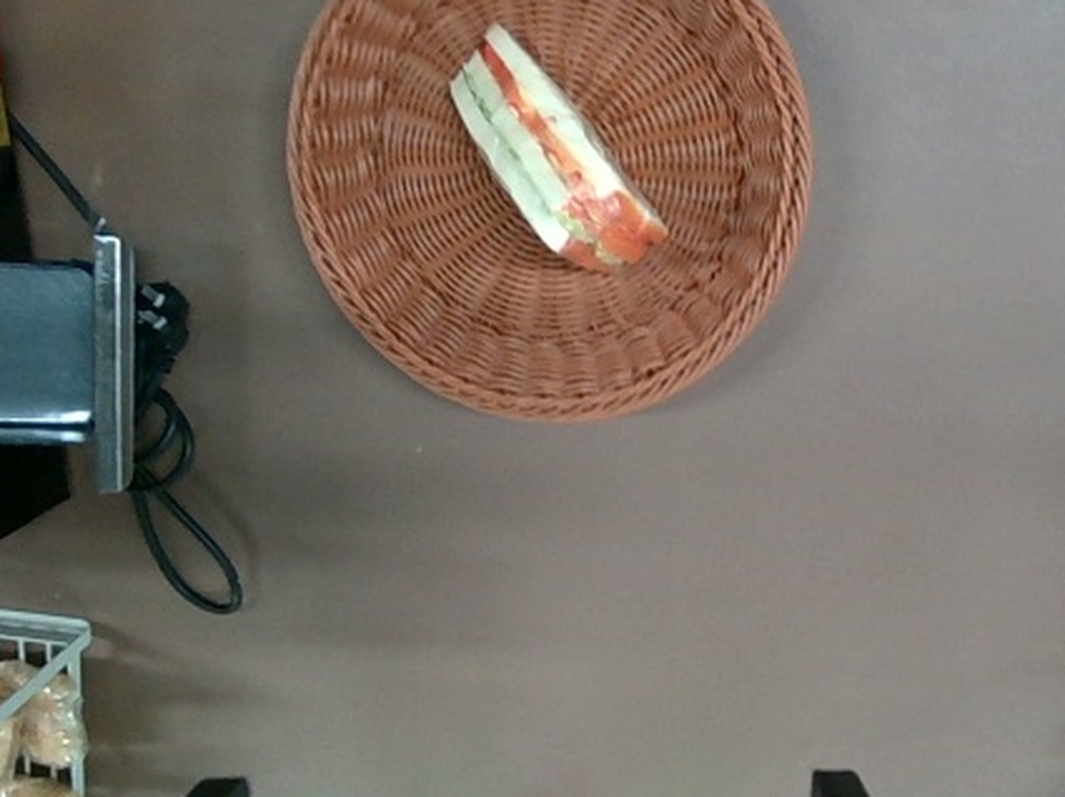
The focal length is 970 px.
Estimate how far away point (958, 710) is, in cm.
68.7
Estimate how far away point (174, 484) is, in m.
0.653
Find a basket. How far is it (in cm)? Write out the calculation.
Location: (389, 269)
Edges: (286, 150), (810, 150)
Apparent size = 810 - 286 = 524 px
Physical size ~ 29.7 cm
Distance from the camera = focal length * physical size / apparent size = 970 * 29.7 / 524 = 55.0 cm
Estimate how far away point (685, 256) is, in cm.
59.9
